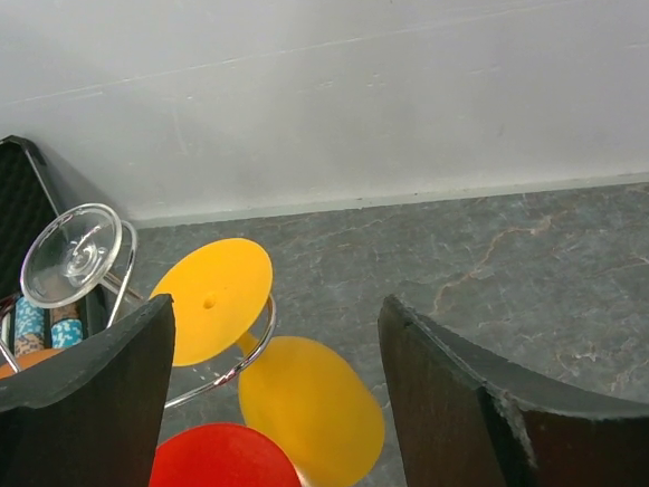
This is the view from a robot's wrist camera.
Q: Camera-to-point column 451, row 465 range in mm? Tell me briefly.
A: I'd say 88 mm.
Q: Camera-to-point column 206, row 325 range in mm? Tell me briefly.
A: I'd say 222 mm.
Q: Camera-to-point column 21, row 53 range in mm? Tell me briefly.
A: I'd say 553 mm.
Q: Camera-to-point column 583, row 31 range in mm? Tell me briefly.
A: I'd say 507 mm.
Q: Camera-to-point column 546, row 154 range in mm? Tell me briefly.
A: I'd say 633 mm.
